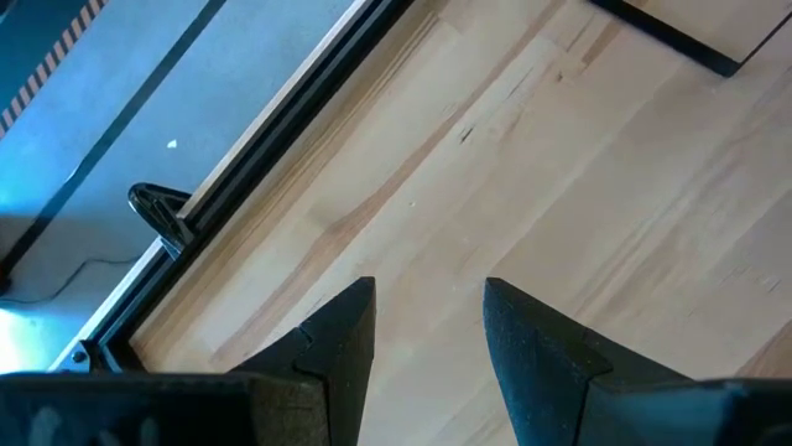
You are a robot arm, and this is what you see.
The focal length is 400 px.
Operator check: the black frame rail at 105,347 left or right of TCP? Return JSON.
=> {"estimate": "left"}
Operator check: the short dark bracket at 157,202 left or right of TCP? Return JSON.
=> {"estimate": "left"}
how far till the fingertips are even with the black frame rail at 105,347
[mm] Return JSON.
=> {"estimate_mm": 177}
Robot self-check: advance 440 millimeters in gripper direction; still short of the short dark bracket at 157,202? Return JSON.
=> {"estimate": false}
